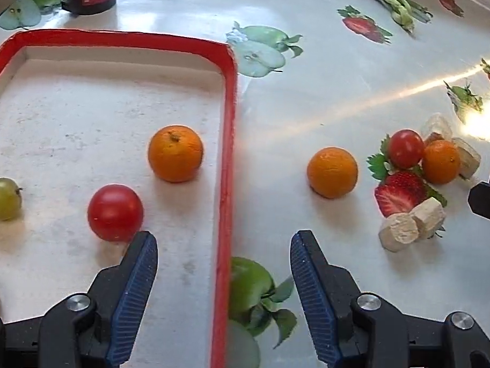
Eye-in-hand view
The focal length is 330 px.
1. To slide the grape at [2, 194] to the nearest side edge of the photo, which way should it move, left or right?
Left.
2. Going by the picture, should the tomato at [115, 211] be shifted left or right to make it more off-centre?
Left.
3. If the grape at [2, 194] should be pushed away from the orange at [175, 153], do the fingers go on its left or right side in the camera image?
Right.
4. Measuring x from the photo's centre, increasing to the left, is the tomato at [115, 211]'s horizontal error positive or negative?
Positive.
